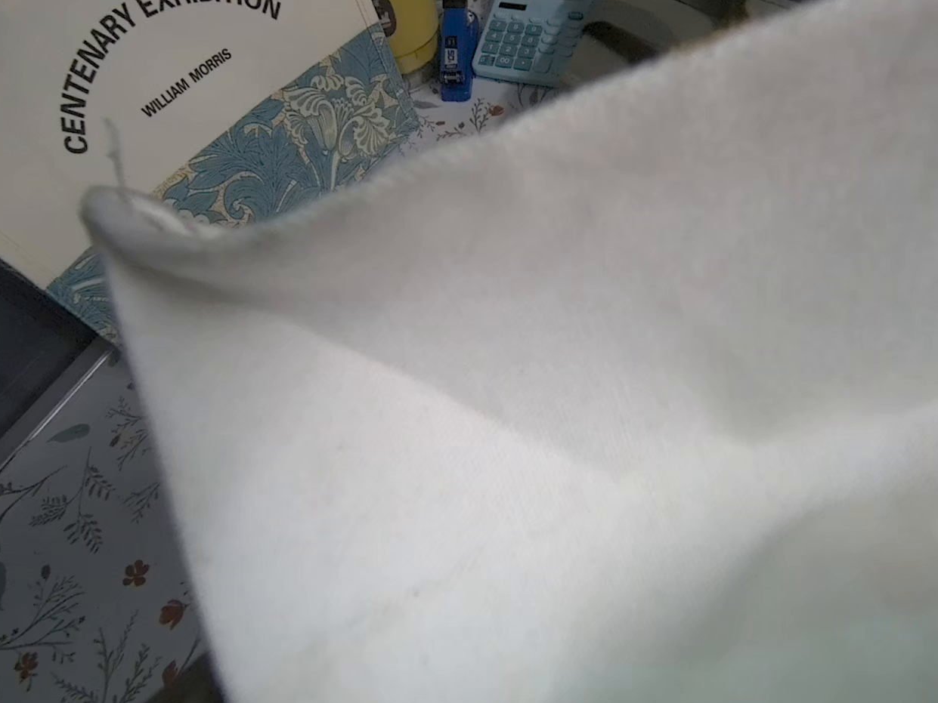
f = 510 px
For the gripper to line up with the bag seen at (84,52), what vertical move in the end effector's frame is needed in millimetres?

97 mm up relative to the gripper axis.

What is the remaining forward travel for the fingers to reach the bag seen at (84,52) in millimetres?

Close to 317 mm.

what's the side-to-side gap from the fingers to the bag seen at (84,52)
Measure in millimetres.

Should be 297 mm left.

